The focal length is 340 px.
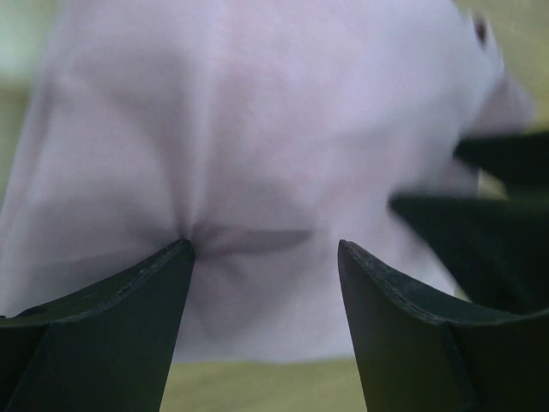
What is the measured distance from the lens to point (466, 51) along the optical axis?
0.211 m

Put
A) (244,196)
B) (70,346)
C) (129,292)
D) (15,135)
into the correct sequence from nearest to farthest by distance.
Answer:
(70,346)
(129,292)
(15,135)
(244,196)

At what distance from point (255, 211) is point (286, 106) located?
53mm

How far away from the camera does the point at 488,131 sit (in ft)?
0.712

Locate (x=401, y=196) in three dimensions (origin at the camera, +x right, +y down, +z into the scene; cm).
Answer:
(6.3, -0.7, 17.1)

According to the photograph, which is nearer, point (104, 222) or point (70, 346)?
point (70, 346)

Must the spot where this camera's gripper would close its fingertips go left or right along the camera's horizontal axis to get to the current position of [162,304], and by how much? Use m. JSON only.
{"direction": "left", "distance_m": 0.034}

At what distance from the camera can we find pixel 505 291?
0.147 metres

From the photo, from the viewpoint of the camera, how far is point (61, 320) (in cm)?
6.5

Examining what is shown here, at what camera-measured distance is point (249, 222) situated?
164 mm

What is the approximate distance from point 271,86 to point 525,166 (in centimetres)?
17.1

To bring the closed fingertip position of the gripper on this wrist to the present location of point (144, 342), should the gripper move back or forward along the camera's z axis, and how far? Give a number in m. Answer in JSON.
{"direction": "back", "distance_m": 0.049}

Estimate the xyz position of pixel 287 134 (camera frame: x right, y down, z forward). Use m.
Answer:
(0.005, -0.037, 0.164)

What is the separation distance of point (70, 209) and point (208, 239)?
0.058 m

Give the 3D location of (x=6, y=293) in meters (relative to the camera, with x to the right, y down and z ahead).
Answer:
(-0.099, 0.030, 0.121)

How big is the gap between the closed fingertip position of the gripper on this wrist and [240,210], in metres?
0.023

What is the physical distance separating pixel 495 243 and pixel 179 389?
17.3 cm

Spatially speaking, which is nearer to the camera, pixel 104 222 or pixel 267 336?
pixel 104 222

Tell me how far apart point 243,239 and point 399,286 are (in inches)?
3.55

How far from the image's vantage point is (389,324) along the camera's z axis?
0.282 feet

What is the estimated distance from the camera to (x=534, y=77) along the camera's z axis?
0.276 metres

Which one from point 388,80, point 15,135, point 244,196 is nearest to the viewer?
point 15,135

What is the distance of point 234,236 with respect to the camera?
163mm

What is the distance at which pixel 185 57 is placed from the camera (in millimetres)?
131

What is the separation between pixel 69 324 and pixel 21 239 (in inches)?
3.03

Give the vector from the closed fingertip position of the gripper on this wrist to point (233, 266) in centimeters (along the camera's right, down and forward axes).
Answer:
(-1.6, 1.2, 1.9)

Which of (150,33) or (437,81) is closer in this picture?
(150,33)
